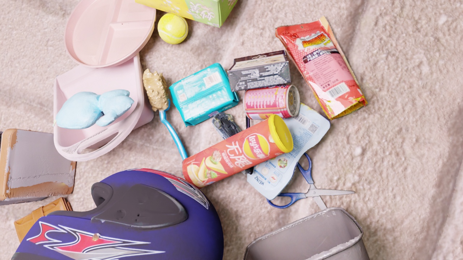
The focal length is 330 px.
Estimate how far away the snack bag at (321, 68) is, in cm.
64.5
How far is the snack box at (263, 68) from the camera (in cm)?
65.8
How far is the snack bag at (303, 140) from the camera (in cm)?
65.1
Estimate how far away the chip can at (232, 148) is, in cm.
61.9
